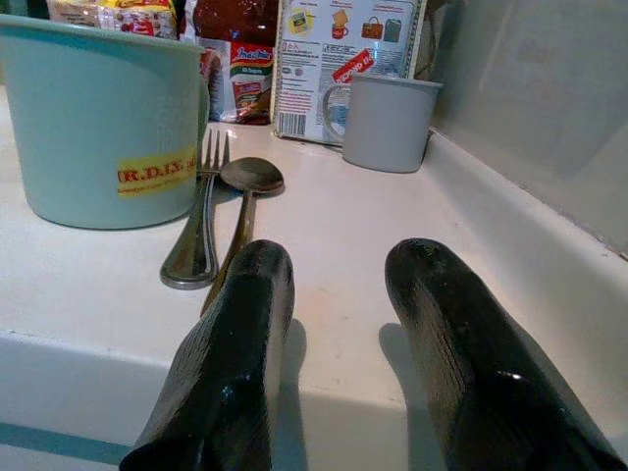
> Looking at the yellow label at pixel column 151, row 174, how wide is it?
1.6 cm
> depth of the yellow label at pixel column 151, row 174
17.4 cm
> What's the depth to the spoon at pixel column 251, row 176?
25.6 cm
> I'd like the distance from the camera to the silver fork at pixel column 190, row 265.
15.1 cm
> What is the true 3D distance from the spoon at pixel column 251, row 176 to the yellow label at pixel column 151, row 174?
8.8 cm
